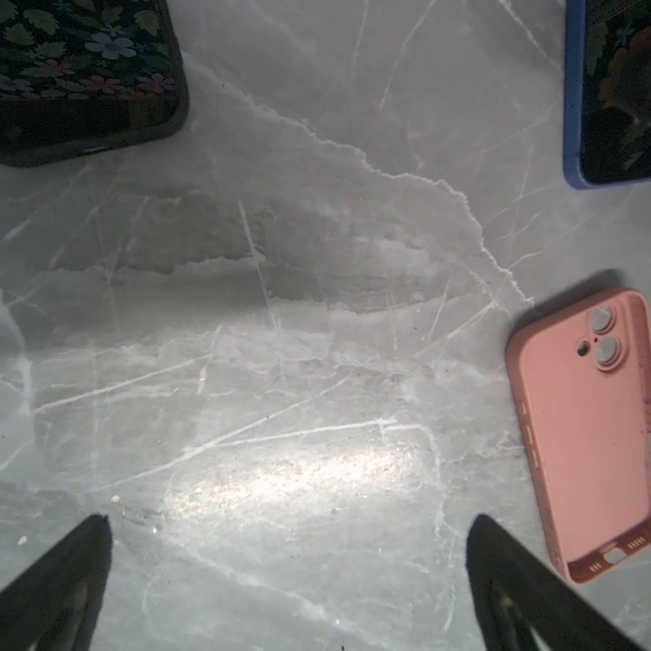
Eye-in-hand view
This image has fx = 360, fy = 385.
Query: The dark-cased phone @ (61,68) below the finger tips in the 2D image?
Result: No.
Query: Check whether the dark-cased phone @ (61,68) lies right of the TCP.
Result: no
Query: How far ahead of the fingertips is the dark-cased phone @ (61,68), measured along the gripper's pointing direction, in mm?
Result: 84 mm forward.
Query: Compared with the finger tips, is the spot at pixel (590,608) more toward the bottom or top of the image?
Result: Bottom.
